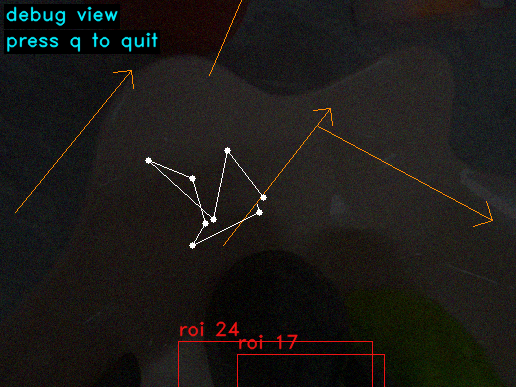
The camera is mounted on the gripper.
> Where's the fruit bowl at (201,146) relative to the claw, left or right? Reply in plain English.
Pretty sure it's left.
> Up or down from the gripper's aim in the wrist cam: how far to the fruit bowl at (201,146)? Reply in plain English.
Shift 7.2 cm up to line up.
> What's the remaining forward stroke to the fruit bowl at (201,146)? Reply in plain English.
Estimated 1.9 cm.
